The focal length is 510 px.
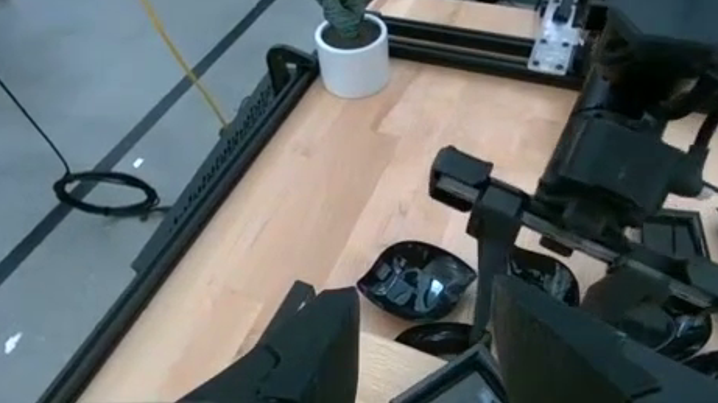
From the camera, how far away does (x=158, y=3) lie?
2665mm

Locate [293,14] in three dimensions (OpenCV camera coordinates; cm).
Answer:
(-31.9, -91.4, 247.7)

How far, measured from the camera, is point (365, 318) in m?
0.480

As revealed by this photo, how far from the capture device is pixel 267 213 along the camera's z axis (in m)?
0.574

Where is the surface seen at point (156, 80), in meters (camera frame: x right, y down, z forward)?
(-0.882, -0.530, 2.220)

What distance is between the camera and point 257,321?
1.602ft

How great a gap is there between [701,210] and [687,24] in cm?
37.5

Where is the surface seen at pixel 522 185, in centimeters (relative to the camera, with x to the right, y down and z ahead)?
(18.6, -1.8, 56.9)

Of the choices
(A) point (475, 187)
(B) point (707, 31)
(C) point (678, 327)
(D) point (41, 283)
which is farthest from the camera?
(D) point (41, 283)

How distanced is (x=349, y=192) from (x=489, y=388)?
0.348 m

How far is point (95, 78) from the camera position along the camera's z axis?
2268 mm

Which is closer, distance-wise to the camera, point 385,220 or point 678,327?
point 678,327

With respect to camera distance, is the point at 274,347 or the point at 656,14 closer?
the point at 274,347

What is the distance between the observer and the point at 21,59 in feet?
7.944

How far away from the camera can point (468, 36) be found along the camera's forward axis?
73.1 centimetres

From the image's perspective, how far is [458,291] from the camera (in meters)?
0.463

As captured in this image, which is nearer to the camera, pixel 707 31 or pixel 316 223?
pixel 707 31

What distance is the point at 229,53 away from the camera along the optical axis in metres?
2.311

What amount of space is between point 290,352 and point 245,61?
2327 mm

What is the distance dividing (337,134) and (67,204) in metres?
1.338

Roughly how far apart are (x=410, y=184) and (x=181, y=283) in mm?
271

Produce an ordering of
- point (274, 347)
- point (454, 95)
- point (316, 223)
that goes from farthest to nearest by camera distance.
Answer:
point (454, 95)
point (316, 223)
point (274, 347)

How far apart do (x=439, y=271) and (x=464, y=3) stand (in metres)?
0.521
